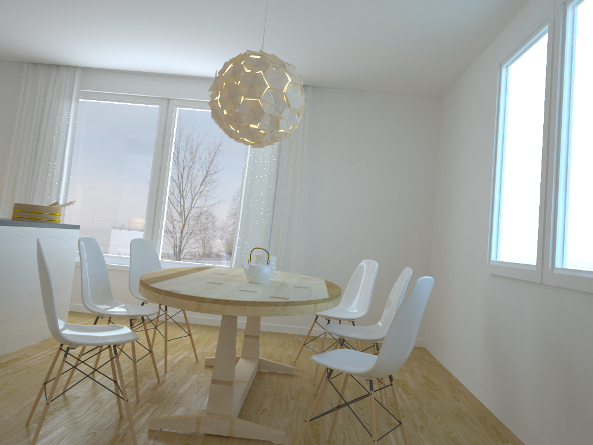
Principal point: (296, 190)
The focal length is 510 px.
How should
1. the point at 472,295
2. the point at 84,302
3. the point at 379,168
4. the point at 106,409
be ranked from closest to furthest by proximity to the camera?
the point at 106,409 < the point at 84,302 < the point at 472,295 < the point at 379,168

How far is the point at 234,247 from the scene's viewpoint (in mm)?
5559

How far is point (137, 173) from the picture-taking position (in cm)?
582

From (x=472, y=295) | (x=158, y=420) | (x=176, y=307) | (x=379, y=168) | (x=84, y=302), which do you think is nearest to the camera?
(x=176, y=307)

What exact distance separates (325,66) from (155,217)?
251 cm

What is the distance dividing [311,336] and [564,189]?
3.42 metres

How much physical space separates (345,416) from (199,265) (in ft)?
9.91

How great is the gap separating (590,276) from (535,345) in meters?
0.72

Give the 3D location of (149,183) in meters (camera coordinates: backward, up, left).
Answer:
(-5.78, 0.07, 1.66)

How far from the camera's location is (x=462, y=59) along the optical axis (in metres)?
4.48

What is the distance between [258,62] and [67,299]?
2.85 meters

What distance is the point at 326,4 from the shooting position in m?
3.69

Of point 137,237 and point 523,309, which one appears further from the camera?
point 137,237

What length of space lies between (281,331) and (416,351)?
1.41m

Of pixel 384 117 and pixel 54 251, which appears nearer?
pixel 54 251

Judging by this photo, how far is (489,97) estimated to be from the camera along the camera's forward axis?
4.03 m

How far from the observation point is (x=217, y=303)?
2.19 m

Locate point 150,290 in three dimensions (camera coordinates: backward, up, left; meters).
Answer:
(-2.42, -0.47, 0.69)

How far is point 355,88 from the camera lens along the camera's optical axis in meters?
5.60

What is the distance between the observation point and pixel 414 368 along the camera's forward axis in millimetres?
4431

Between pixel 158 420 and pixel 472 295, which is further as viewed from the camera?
pixel 472 295

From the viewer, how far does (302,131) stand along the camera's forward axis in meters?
5.65

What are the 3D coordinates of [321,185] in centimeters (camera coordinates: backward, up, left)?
(-564, 6, -27)
